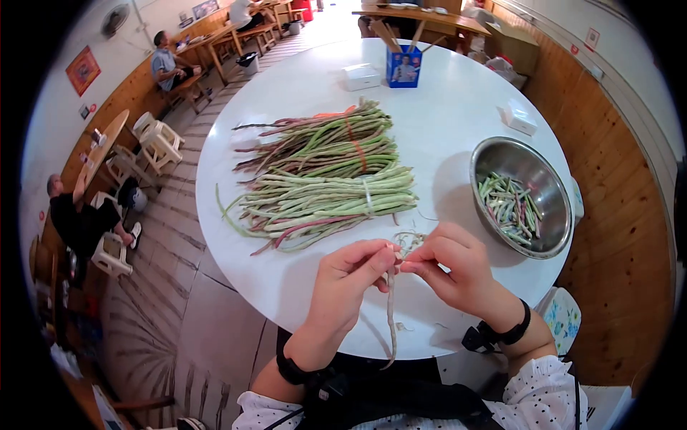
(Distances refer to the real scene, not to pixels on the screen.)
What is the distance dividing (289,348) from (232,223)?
11.96 inches

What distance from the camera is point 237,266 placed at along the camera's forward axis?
378 mm

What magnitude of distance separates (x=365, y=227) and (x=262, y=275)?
21.2 cm

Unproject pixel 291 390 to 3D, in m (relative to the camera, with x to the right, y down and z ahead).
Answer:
(-0.089, 0.246, 0.221)

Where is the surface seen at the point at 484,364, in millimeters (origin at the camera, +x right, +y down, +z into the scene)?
(662, 787, 790)

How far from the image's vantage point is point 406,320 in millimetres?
324

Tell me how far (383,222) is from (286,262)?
0.193 m

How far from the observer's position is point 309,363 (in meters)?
0.215

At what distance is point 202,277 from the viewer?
3.627ft

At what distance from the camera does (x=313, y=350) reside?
21.3 cm

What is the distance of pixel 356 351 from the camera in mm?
314

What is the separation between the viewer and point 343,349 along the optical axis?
0.319 metres

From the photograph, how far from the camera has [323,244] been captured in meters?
0.392

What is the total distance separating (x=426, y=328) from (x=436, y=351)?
0.048 metres

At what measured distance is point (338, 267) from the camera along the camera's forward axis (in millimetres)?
241

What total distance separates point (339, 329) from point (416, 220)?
25.8cm

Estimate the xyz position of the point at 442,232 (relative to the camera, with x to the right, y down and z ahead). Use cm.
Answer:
(8.7, 2.0, 21.0)
